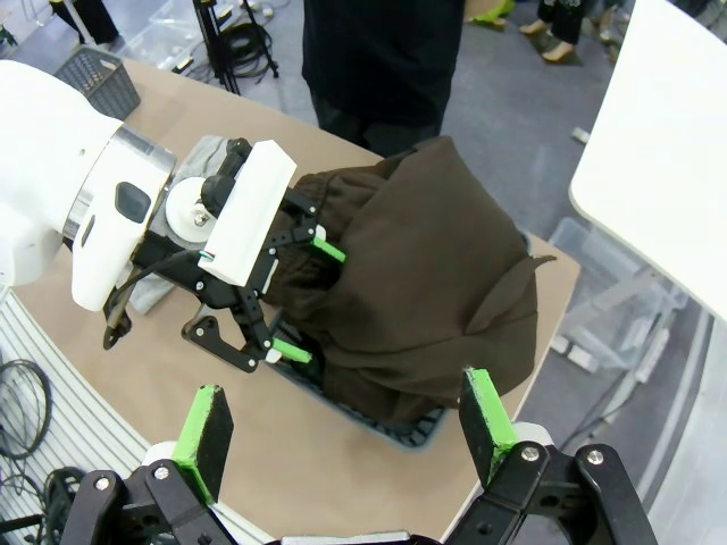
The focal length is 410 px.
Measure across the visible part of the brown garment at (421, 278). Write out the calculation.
Real span ~ 25.5 cm
Edge pixels: (288, 318), (526, 248)
Span in the image = sqrt((526 - 288)**2 + (318 - 248)**2) = 248 px
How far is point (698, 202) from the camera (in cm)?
65.2
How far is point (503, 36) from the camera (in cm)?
200.4
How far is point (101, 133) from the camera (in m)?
0.211
